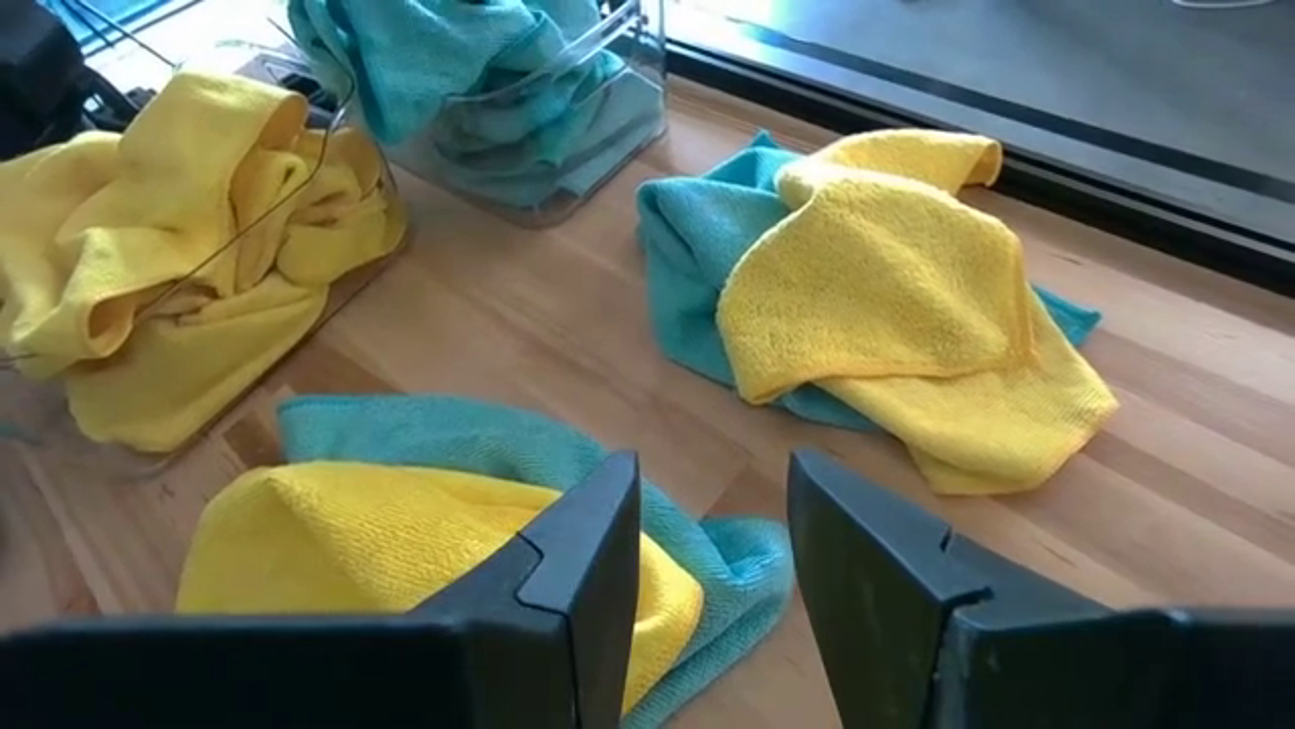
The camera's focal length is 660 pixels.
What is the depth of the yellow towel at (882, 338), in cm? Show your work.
Physical span ≈ 14.1 cm
Endpoints: (748, 400), (1022, 275)
Span in pixels = sqrt((1022 - 748)^2 + (400 - 275)^2) = 301 px
Distance from the camera = focal length * physical span / span in pixels = 660 * 14.1 / 301 = 30.9 cm
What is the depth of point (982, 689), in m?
0.054
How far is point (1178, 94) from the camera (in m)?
1.674
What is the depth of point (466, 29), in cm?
36.3
